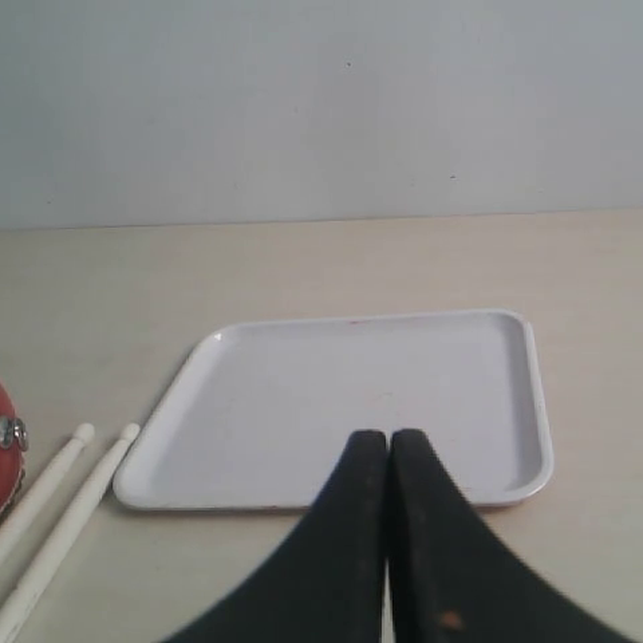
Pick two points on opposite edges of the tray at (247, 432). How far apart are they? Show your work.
Real size: about 26.2 cm
Opposite edges: (153, 413), (543, 406)
Apparent size = sqrt((543 - 153)^2 + (413 - 406)^2) = 390 px
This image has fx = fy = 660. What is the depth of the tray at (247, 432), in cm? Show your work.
Distance = focal length * real size / apparent size = 660 * 26.2 / 390 = 44.3 cm
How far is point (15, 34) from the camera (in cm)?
70.3
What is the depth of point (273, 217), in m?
0.76
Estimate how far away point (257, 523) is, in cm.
37.1
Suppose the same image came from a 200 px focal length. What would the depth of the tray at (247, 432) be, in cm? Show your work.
Distance = focal length * real size / apparent size = 200 * 26.2 / 390 = 13.4 cm
